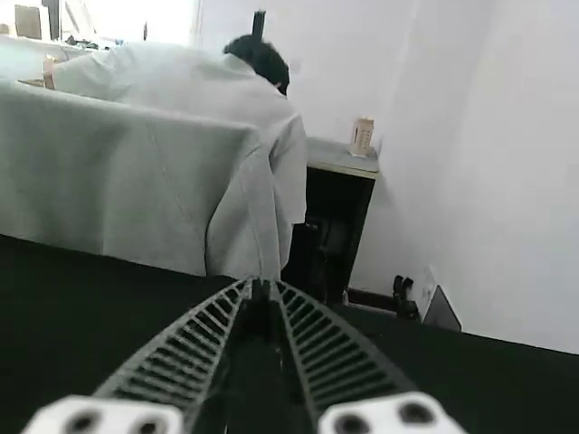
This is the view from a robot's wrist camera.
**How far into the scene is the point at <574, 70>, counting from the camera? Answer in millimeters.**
Its depth is about 1009 mm.

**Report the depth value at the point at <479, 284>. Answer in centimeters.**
About 129.0 cm from the camera.

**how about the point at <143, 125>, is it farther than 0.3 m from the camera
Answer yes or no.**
yes

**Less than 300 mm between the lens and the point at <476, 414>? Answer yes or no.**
no

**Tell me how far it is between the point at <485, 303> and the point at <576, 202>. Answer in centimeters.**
Looks like 43.0 cm.

